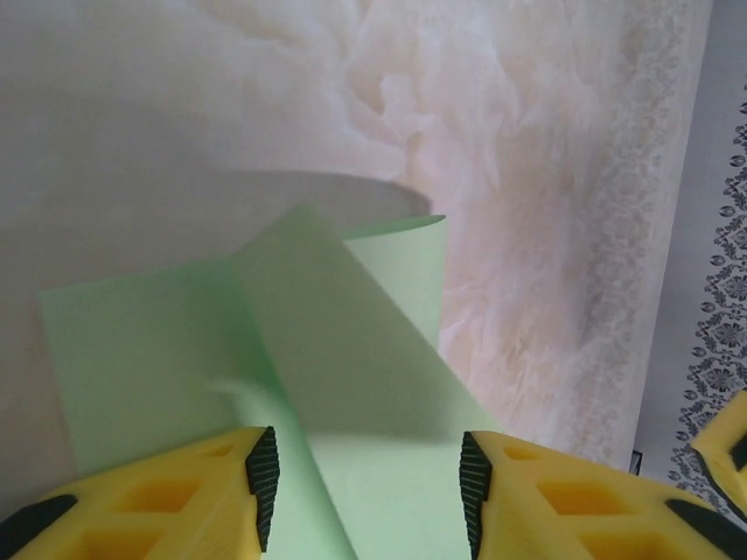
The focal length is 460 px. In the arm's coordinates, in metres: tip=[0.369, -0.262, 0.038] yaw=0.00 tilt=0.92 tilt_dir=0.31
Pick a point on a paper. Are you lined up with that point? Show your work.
Paper: pixel (172, 356)
Where the gripper would land if lowered straight down: (315, 426)
Error right in the picture ≈ -0.029 m
Error up in the picture ≈ 0.024 m
Picture right, in the arm's axes = (cos(yaw), sin(yaw)) = (cos(0.00), sin(0.00)) = (1.000, 0.000)
Picture up, in the arm's axes = (-sin(yaw), cos(yaw)) = (0.000, 1.000)
Move = error right × picture right + error up × picture up = -0.029 × (1.000, 0.000) + 0.024 × (0.000, 1.000) = (-0.029, 0.024) m
New position = tip + move = (0.369, -0.262) + (-0.029, 0.024) = (0.340, -0.238) m
Length of the move = √((-0.029)² + 0.024²) = 0.038 m
Lined up (within 0.02 m)? 0.038 ≥ 0.02, so no
